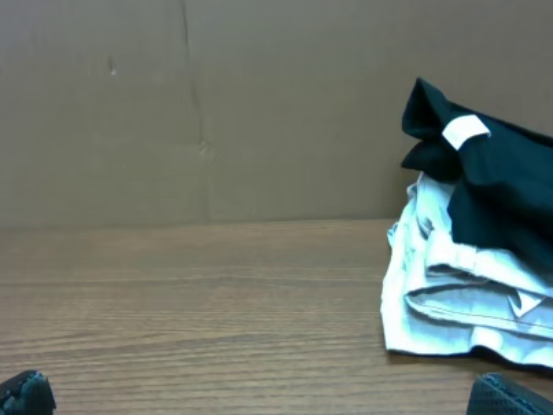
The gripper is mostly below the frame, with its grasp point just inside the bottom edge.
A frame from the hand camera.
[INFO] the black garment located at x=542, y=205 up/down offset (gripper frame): 4 centimeters down
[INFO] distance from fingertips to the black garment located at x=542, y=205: 28 centimeters
